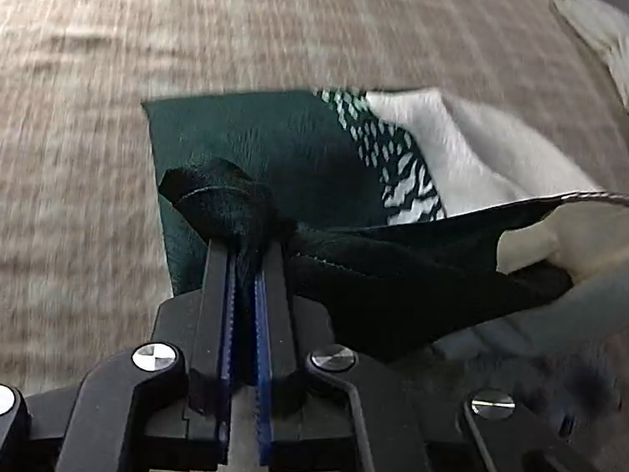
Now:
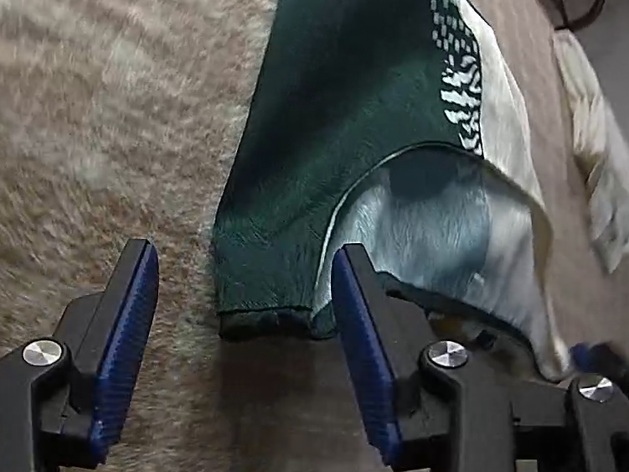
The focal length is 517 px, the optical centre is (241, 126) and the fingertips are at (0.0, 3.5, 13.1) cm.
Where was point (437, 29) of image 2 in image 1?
[361, 145]
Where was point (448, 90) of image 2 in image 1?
[395, 214]
